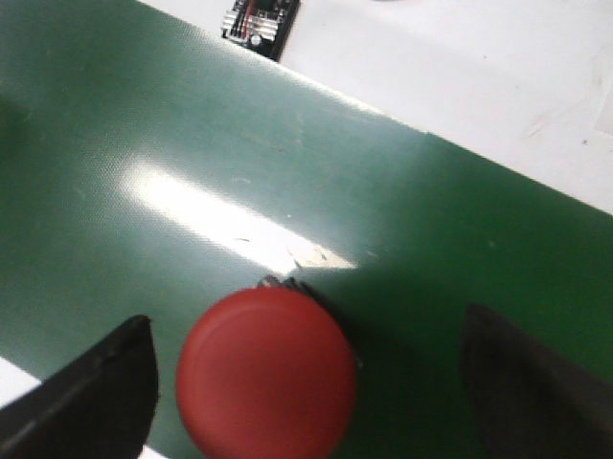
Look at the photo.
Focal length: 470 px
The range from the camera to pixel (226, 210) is 18 cm.
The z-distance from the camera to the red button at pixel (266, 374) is 10 cm.
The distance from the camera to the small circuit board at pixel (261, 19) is 26 cm.
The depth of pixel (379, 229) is 17 cm.
